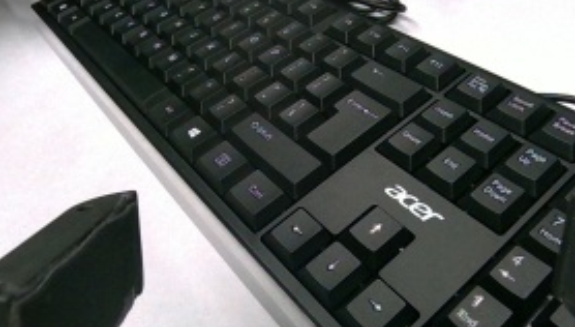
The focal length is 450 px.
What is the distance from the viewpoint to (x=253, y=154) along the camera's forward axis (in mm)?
185

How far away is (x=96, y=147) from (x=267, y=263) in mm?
132

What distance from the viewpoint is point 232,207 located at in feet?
0.563

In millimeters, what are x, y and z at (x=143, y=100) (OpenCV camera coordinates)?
(-71, -31, 225)

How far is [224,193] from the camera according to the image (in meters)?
0.176

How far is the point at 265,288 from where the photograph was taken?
0.159m

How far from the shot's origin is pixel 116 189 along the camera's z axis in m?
0.213

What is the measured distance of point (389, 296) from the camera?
0.438 ft

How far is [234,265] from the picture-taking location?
17.1 centimetres

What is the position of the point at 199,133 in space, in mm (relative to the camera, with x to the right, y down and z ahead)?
(-38, -13, 198)

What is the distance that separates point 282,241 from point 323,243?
0.047ft

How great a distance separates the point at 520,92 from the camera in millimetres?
178

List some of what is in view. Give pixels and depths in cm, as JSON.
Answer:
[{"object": "keyboard", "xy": [309, 121], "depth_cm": 19.0}]

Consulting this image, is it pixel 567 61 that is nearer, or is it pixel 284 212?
pixel 284 212

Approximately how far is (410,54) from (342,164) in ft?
0.219

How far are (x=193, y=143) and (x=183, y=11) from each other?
0.120 meters

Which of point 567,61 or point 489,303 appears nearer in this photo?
point 489,303
